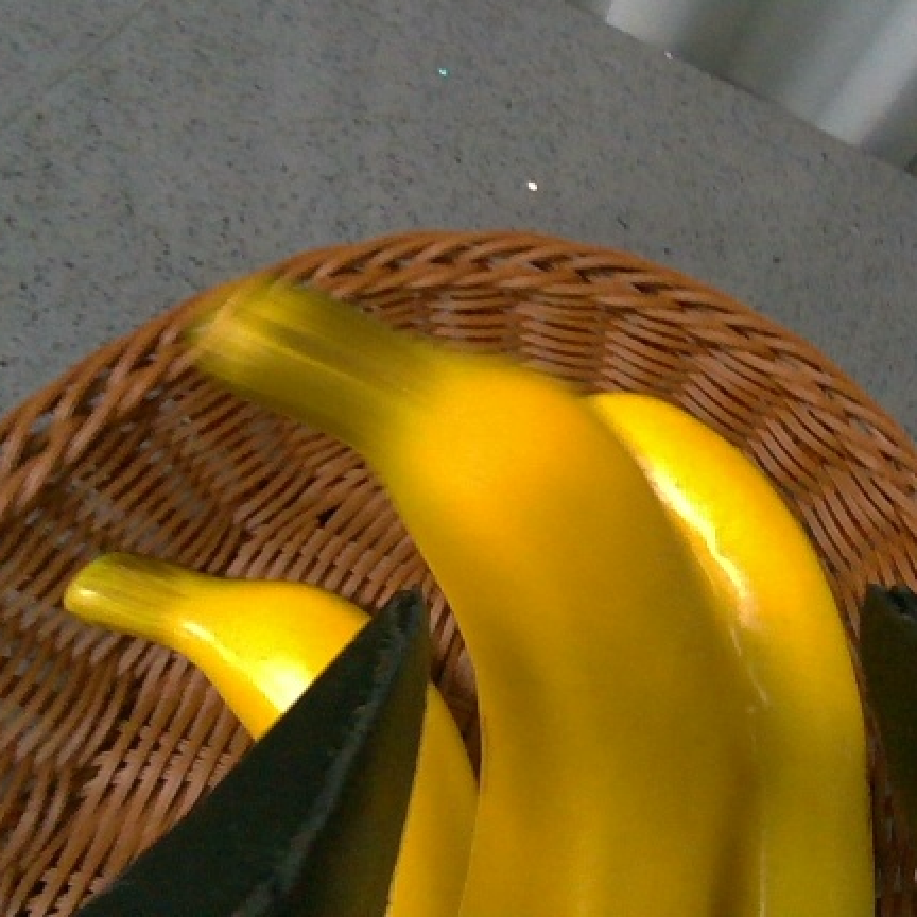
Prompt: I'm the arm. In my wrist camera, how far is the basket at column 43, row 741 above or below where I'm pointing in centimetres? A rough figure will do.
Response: down: 9

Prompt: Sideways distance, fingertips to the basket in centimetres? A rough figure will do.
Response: left: 12

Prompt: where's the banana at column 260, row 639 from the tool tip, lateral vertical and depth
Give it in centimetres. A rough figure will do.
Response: left: 7, then down: 7, then forward: 6

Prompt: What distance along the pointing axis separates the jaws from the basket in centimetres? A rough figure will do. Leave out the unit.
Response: 5

